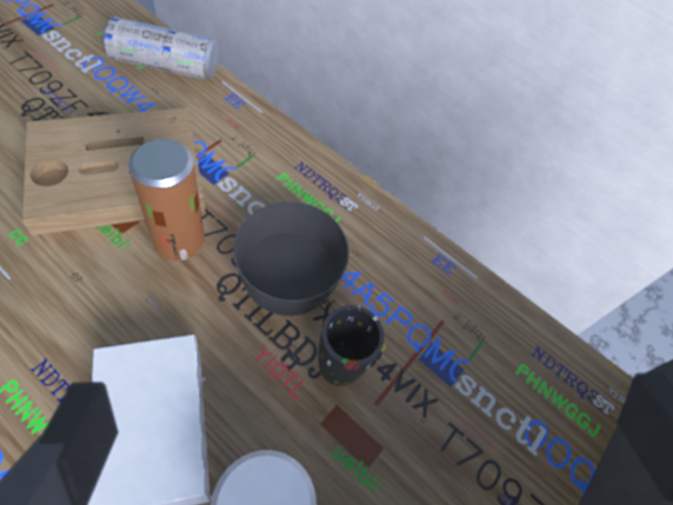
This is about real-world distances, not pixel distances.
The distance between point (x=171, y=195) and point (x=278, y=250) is 14.8 cm.
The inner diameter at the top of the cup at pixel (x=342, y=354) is 4.6 cm.
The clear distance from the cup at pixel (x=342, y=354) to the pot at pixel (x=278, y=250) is 2.9 cm.
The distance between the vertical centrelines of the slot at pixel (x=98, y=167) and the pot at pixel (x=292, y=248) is 23.1 cm.
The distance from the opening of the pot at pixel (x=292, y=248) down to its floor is 4.7 cm.
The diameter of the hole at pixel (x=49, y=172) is 3.6 cm.
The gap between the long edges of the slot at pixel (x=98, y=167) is 1.5 cm.
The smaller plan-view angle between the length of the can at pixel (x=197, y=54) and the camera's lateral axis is 9 degrees.
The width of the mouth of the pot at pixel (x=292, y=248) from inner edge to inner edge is 11.0 cm.
